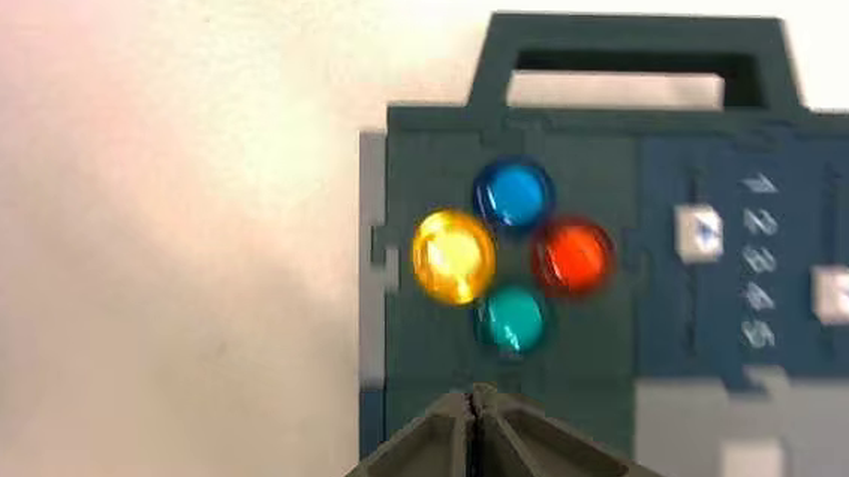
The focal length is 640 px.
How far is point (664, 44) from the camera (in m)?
0.26
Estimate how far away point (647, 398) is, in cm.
25.7
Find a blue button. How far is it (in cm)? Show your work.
Position in the image: (514, 186)
Opposite edges: (475, 194), (551, 194)
Size in pixels = 551 - 475 = 76 px
True size ≈ 3.0 cm
Depth = focal length · true size / size in pixels = 640 · 3.0 / 76 = 25.3 cm
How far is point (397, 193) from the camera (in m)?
0.25
